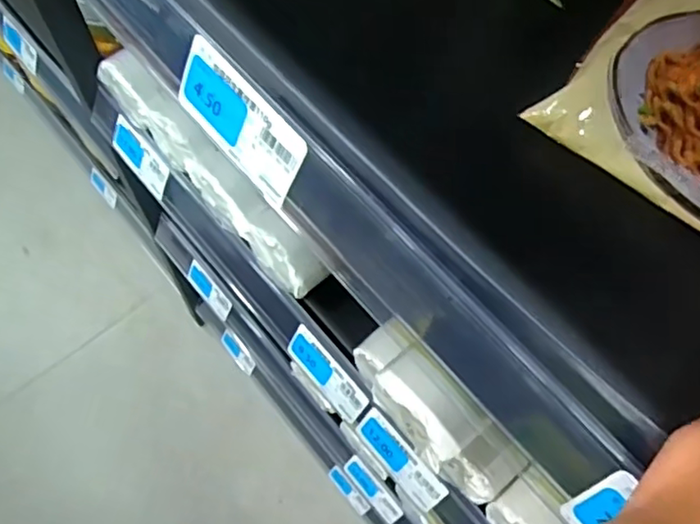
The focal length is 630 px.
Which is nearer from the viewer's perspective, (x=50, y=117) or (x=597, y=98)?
(x=597, y=98)

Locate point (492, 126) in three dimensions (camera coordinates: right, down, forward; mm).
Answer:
(63, -60, 279)

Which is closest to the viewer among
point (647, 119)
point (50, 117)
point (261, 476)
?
point (647, 119)

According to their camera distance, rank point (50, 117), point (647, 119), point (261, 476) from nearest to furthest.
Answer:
point (647, 119)
point (261, 476)
point (50, 117)

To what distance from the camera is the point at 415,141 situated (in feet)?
0.872

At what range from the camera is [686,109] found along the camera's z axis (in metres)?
0.232

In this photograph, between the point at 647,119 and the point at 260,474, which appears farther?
the point at 260,474

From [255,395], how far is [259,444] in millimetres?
84

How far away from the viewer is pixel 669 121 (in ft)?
0.763

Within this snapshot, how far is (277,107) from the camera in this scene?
0.270 meters

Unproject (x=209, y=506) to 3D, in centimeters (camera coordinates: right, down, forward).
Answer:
(-23.9, 41.5, 107.4)

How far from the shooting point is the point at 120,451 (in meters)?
1.135

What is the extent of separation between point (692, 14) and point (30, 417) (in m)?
1.160

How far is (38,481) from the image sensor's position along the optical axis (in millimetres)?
1103

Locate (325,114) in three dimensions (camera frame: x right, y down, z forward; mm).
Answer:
(-10, -62, 266)

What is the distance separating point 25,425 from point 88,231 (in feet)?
1.163

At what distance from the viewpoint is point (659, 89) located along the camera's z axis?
0.774 feet

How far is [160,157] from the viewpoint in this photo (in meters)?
0.549

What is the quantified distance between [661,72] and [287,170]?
15.4 cm

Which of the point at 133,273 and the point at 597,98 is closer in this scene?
the point at 597,98

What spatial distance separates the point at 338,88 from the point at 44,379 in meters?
1.037

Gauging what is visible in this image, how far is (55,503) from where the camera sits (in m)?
1.097

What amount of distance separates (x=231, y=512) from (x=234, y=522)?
16mm
